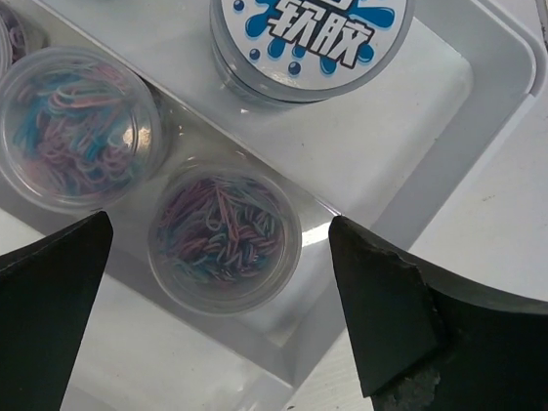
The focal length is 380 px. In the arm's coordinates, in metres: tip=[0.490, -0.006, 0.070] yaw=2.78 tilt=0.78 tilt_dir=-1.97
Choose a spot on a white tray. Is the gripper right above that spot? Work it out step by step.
White tray: at (384, 152)
Going straight down, the gripper lands at: (219, 224)
Gap right in the picture ≈ 0.085 m
Gap up in the picture ≈ 0.028 m
Picture right, in the arm's axes = (cos(yaw), sin(yaw)) = (cos(2.78), sin(2.78)) = (-0.935, 0.354)
Picture up, in the arm's axes = (-sin(yaw), cos(yaw)) = (-0.354, -0.935)
Move = gap right × picture right + gap up × picture up = 0.085 × (-0.935, 0.354) + 0.028 × (-0.354, -0.935) = (-0.089, 0.004) m
New position = tip + move = (0.490, -0.006) + (-0.089, 0.004) = (0.401, -0.002) m
Distance to move = √((-0.089)² + 0.004²) = 0.089 m
Lined up (within 0.02 m)? 0.089 ≥ 0.02, so no
